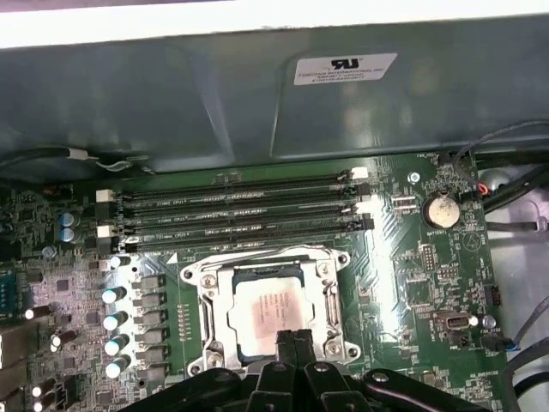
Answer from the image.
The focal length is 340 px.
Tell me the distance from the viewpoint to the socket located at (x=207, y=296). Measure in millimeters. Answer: 203 millimeters
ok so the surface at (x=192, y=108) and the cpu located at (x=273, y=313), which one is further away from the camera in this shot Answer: The cpu located at (x=273, y=313)
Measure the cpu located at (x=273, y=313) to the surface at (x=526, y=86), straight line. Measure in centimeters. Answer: 16.4 centimeters
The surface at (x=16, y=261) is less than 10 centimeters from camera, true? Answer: No
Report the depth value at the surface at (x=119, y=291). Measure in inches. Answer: 7.9 inches
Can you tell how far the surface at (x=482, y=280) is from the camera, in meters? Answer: 0.215 meters
